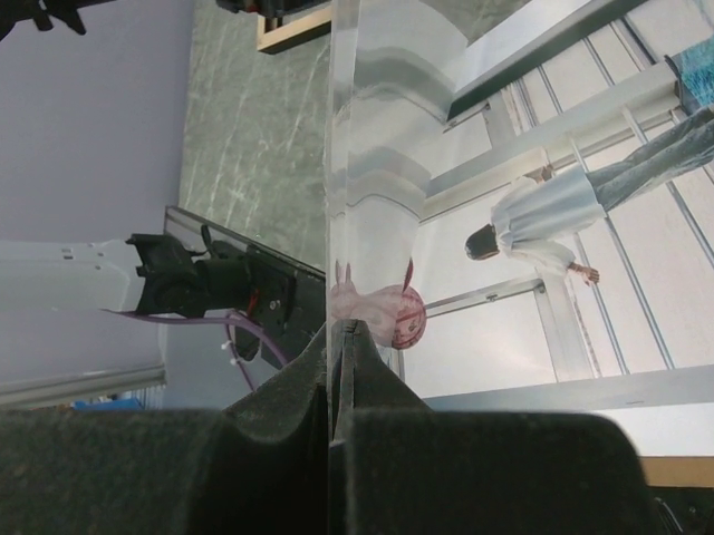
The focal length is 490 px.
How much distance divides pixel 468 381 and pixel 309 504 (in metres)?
0.327

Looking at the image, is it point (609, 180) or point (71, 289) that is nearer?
point (609, 180)

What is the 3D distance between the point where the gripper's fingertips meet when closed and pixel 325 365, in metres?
0.049

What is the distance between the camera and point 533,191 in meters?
0.328

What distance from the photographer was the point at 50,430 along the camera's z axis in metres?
0.033

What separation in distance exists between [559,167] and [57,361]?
0.813m

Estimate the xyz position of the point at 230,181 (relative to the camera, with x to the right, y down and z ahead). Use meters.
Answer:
(-0.174, -0.119, 0.666)

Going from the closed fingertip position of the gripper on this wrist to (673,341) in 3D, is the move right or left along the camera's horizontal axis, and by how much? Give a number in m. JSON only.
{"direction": "right", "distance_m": 0.180}

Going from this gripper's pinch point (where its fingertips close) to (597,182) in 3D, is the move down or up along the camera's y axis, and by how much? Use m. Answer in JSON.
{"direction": "up", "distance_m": 0.071}

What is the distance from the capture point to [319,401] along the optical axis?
0.269 feet

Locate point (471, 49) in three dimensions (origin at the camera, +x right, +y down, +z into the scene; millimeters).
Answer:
(87, -166, 364)

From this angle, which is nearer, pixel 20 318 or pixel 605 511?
pixel 605 511

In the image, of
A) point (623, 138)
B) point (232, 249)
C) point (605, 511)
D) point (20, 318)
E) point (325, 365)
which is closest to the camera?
point (605, 511)

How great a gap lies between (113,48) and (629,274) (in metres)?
0.745

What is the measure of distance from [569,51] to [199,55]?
0.591m

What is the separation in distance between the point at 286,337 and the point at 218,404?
227mm

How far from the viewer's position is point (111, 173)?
753 mm

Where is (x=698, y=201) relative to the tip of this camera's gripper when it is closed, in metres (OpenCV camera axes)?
(0.188, -0.054, 0.107)

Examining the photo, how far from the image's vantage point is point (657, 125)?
0.886 ft

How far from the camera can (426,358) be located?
1.319 ft

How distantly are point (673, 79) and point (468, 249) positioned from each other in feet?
0.547

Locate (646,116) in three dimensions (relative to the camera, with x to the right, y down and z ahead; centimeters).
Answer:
(16.7, -8.7, 27.4)

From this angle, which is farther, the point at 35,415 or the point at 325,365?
the point at 325,365

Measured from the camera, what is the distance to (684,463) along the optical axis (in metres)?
0.260

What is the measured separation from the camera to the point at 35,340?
2.504 ft

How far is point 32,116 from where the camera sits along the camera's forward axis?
670 millimetres

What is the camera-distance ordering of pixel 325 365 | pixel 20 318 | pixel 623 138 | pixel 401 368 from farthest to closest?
pixel 20 318
pixel 401 368
pixel 623 138
pixel 325 365
